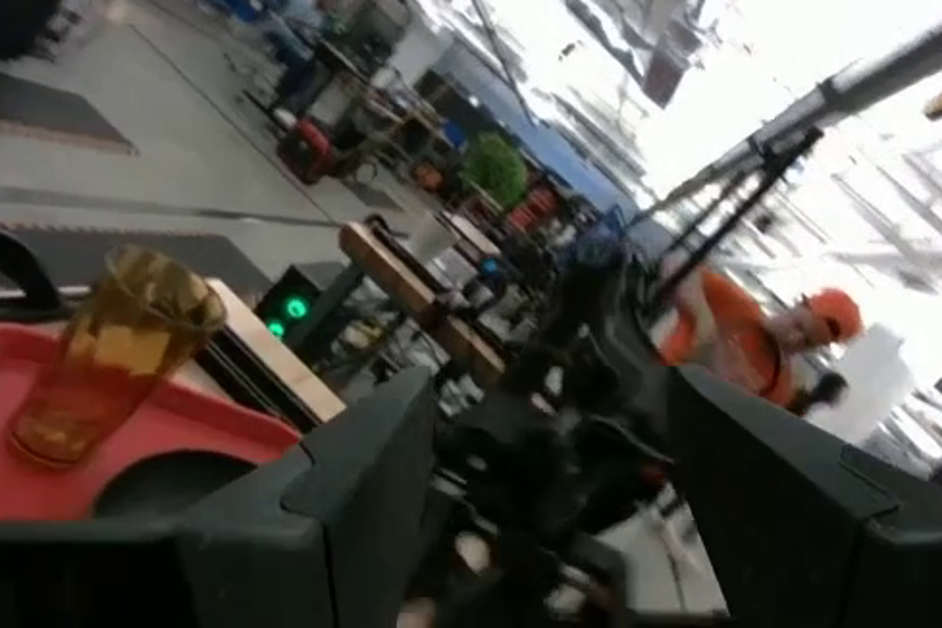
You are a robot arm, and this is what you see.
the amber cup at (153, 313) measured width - 7.0 cm.
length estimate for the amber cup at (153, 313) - 16.9 cm.
